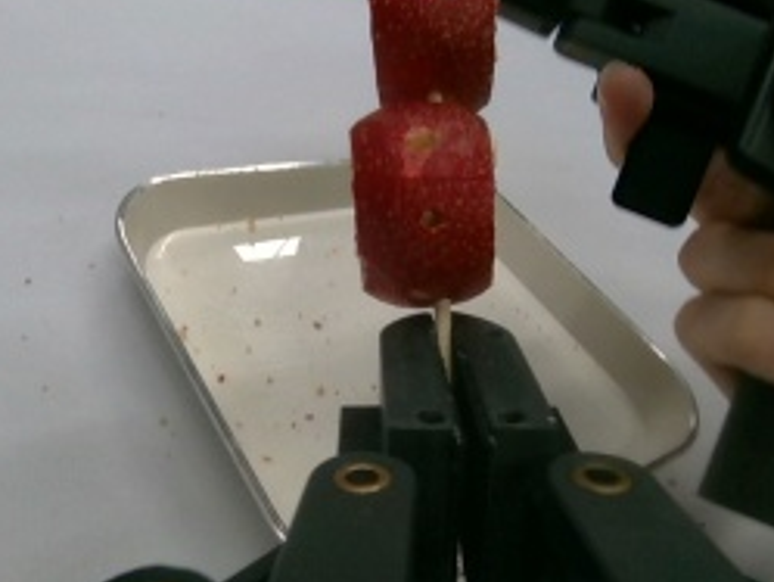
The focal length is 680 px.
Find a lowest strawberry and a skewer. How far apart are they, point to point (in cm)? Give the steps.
Lowest strawberry: at (424, 200), depth ~ 8.8 cm
Skewer: at (446, 325), depth ~ 9.8 cm
Gap in the image plane ~ 1.7 cm
Depth gap = 9.8 - 8.8 = 1.0 cm
Straight-line distance = sqrt(gap in the image plane**2 + depth gap**2) = sqrt(1.7**2 + 1.0**2) = 2.0 cm
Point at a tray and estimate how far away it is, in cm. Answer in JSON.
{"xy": [178, 219], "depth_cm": 22.0}
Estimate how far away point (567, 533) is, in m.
0.064
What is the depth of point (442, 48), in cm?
9.4
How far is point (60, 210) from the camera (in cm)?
21.7
